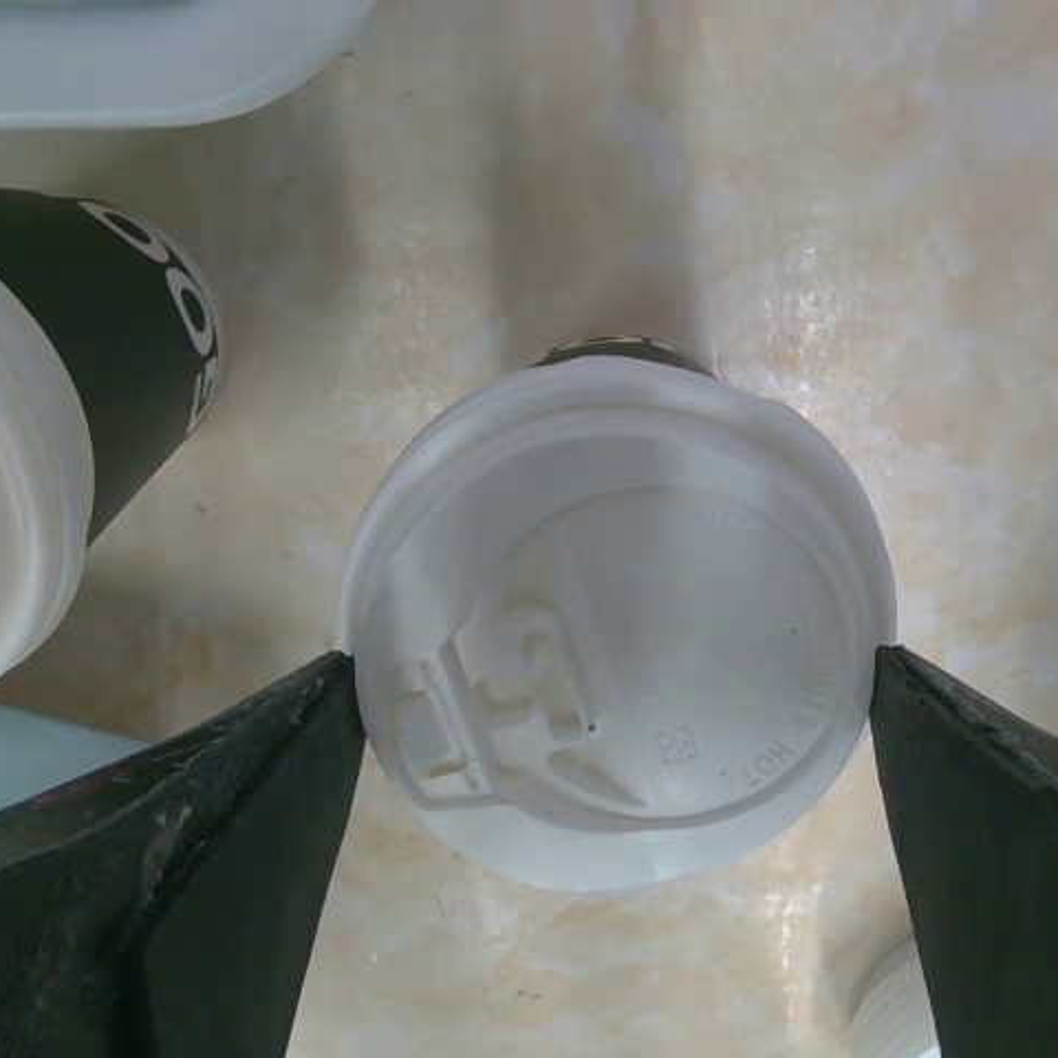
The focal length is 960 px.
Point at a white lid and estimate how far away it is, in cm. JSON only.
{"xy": [618, 585], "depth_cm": 13.8}
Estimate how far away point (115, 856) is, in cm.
7.7
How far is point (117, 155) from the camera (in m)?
0.22
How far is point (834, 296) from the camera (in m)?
0.24
